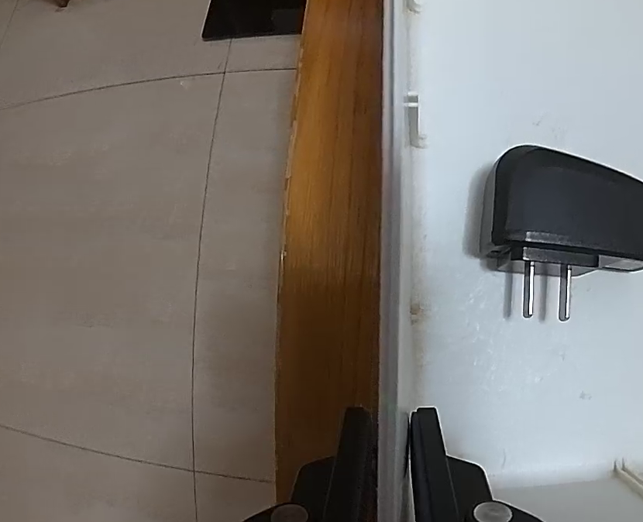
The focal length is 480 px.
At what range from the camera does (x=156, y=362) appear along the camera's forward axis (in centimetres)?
86.4

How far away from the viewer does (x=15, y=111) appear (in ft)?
3.314

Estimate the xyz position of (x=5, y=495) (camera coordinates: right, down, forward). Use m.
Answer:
(-0.826, 0.552, 0.898)

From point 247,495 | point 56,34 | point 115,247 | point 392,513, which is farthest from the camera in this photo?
point 56,34

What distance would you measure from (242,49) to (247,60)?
0.034m

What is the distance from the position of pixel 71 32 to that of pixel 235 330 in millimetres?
895

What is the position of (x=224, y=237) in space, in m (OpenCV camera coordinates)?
(-0.181, -0.045, 0.871)

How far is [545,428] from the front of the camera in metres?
0.141

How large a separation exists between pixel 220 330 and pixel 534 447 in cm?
75.8

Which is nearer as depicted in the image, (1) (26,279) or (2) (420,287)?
(2) (420,287)

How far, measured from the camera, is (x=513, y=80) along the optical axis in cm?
15.9

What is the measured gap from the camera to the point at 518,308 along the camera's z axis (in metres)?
0.148

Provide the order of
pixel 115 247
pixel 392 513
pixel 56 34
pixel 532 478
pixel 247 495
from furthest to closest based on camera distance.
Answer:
pixel 56 34, pixel 115 247, pixel 247 495, pixel 532 478, pixel 392 513

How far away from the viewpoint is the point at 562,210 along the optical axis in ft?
0.421

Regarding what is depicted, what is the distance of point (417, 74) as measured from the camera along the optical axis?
6.44 inches

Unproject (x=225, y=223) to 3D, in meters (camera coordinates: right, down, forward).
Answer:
(-0.180, -0.071, 0.874)

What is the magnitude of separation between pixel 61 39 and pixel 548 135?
50.29 inches

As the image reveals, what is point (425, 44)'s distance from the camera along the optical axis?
16.5 centimetres

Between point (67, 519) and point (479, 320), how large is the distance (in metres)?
1.118

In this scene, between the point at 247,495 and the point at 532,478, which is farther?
the point at 247,495

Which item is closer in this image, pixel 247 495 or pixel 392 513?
pixel 392 513

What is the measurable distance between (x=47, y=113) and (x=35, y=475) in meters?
0.846

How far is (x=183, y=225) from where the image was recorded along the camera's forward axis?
0.886m
